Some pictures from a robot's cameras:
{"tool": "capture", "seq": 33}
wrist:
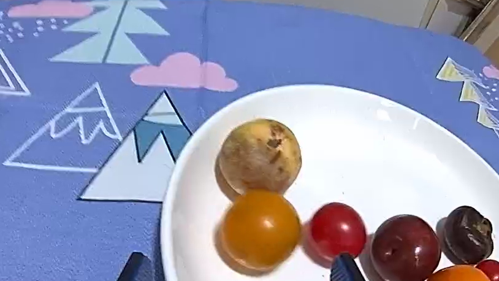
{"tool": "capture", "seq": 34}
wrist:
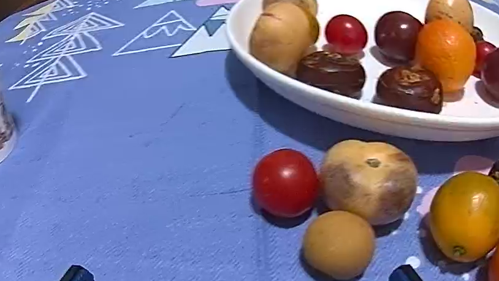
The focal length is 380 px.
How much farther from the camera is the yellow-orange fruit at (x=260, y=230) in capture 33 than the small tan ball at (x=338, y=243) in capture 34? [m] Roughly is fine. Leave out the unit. 0.03
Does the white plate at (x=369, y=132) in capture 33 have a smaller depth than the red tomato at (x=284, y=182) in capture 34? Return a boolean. false
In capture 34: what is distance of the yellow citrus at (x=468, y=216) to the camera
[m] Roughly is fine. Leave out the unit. 0.13
